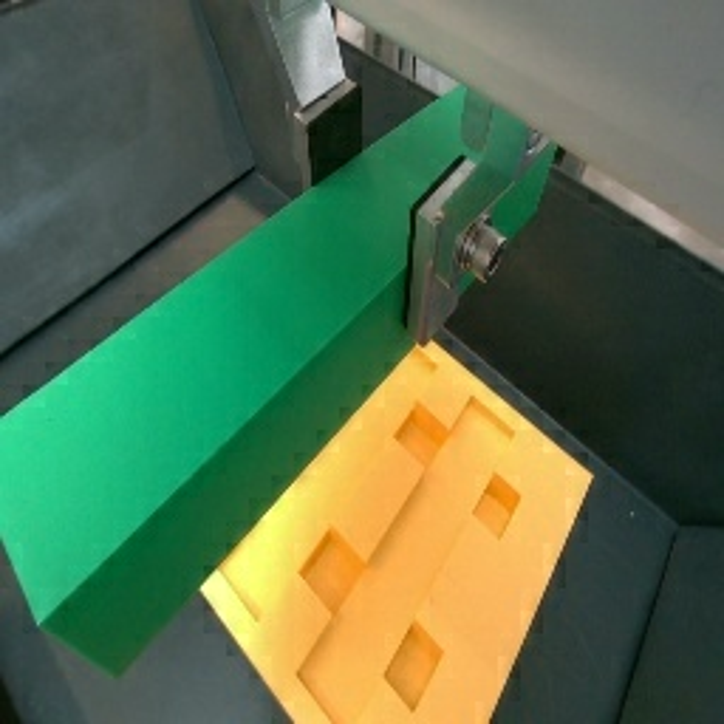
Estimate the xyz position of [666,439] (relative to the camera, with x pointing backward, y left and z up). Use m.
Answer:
(-0.348, -0.249, -0.047)

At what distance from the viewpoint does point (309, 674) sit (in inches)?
10.65

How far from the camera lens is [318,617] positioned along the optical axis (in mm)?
276

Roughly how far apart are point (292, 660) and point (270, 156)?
0.432m

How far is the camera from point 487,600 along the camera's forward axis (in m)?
0.284

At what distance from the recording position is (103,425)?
0.091 meters

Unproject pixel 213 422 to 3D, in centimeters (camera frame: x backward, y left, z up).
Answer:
(-9.2, 2.9, -1.0)

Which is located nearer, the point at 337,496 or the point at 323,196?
the point at 323,196

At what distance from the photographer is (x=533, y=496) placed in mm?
319

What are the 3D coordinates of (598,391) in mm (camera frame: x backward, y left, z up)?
(-372, -207, -19)

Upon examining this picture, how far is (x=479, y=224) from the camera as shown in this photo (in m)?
0.111

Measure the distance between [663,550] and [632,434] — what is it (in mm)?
75

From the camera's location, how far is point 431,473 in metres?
0.335

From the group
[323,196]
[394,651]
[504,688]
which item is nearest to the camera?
[323,196]

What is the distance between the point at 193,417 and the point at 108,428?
1.7 cm

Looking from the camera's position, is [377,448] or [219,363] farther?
[377,448]

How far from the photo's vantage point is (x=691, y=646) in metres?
0.300

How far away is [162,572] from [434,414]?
27.6cm

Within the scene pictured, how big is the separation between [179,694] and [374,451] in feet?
0.608

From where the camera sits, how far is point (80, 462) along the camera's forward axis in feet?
0.284

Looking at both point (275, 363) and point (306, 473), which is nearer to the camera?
point (275, 363)

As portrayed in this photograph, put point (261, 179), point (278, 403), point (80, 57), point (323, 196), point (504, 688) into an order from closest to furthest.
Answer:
1. point (278, 403)
2. point (323, 196)
3. point (504, 688)
4. point (80, 57)
5. point (261, 179)

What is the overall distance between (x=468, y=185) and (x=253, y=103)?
0.482m
